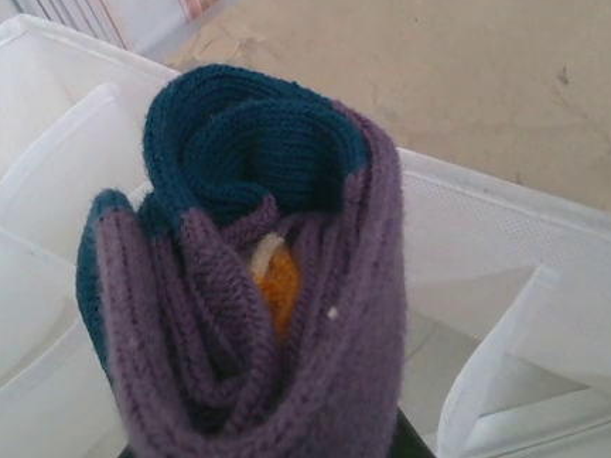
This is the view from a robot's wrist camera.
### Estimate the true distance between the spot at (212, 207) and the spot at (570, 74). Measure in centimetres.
30.9

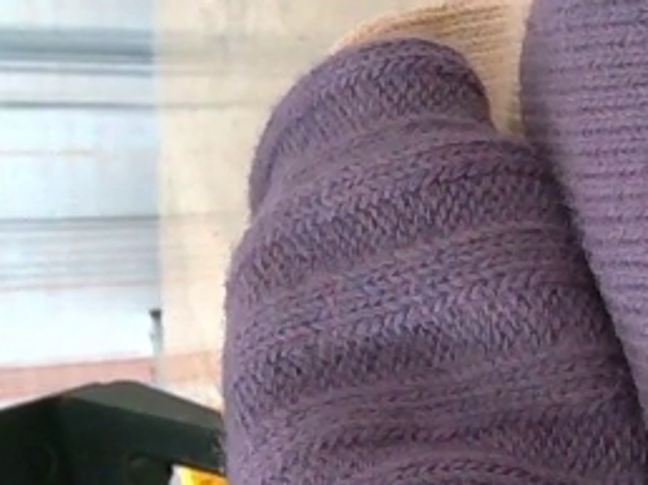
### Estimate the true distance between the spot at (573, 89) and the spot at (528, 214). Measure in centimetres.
1.3

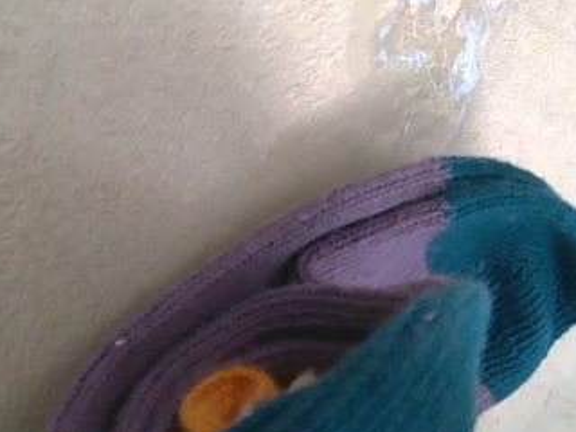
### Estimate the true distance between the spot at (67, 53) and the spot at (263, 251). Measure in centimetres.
4.1

